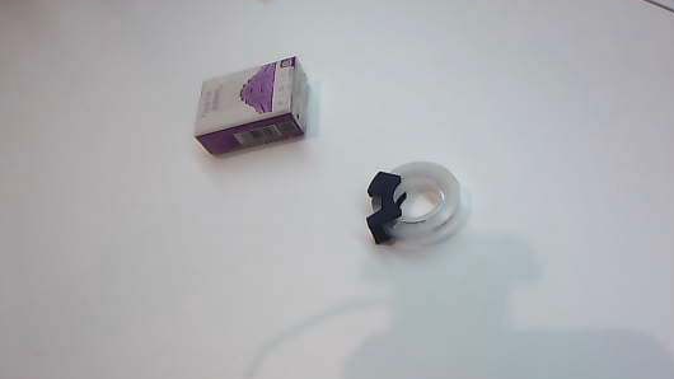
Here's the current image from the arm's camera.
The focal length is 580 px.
Input: Not the length, the width: how wide is the purple-and-white box at (254, 107), in centimeters?
Output: About 5.5 centimetres across.
Input: What's the overall length of the purple-and-white box at (254, 107), in centimeters?
Output: I make the purple-and-white box at (254, 107) about 8.0 centimetres.
Input: What is the distance between the camera and the black clip at (384, 183), in centimeters?
Output: About 33.0 centimetres.
